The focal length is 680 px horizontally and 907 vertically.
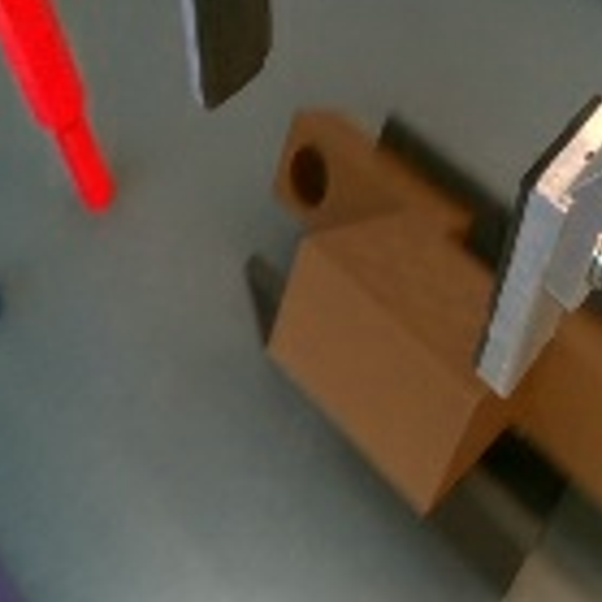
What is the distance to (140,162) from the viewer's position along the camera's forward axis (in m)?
0.336

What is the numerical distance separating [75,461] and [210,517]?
60 millimetres

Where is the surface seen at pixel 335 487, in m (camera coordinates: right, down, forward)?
(0.013, 0.054, 0.261)

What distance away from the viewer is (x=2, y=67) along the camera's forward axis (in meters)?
0.374

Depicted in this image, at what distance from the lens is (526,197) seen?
11.1cm

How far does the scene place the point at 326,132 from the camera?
10.63 inches

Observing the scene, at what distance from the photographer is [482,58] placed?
0.343 metres

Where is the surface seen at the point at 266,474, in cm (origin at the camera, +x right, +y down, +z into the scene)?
(-1.3, 5.1, 26.6)

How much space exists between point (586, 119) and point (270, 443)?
184 mm

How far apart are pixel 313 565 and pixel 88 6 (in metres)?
0.271

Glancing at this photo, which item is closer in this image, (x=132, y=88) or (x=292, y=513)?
(x=292, y=513)

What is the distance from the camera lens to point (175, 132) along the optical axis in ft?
1.123

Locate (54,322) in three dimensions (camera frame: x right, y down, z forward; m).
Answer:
(-0.110, 0.007, 0.304)

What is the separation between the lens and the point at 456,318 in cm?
19.7

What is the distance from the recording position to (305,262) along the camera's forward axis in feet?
0.634

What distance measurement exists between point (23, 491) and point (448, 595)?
0.556 ft

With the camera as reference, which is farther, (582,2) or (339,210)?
(582,2)

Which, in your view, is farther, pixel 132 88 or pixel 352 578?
pixel 132 88

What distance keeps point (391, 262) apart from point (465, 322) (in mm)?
26

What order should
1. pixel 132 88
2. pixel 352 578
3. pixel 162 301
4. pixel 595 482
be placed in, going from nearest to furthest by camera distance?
pixel 595 482 → pixel 352 578 → pixel 162 301 → pixel 132 88

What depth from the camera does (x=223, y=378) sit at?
0.933 ft

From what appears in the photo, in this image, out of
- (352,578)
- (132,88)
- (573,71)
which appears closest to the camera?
(352,578)

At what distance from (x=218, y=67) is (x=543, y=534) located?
172mm
